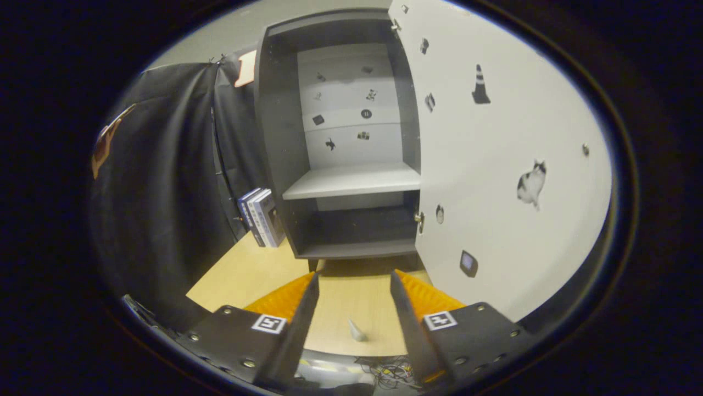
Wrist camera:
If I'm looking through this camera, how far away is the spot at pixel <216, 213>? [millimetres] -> Roughly 815 millimetres
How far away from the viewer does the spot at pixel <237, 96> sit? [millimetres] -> Roughly 608 millimetres
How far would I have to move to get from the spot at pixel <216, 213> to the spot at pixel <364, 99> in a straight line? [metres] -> Roughly 1.011 metres
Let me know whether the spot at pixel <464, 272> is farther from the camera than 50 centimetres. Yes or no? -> No
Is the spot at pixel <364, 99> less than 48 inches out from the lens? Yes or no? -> Yes
